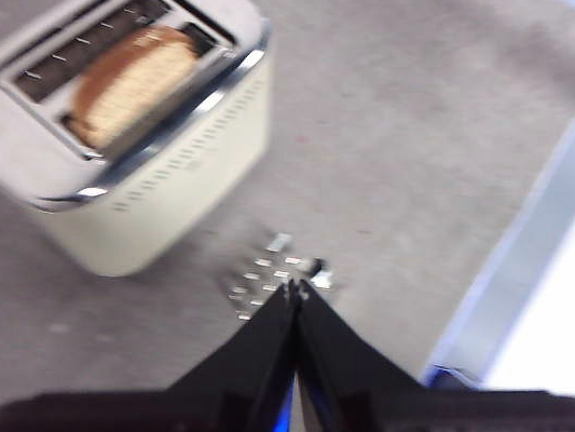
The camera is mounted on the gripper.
By true physical size, the smaller of the bread and the toaster is the bread.
In this shot, the vertical image direction of the bread with respect to the toaster is up.
The direction the toaster must move sideways to be horizontally centred in the image is right.
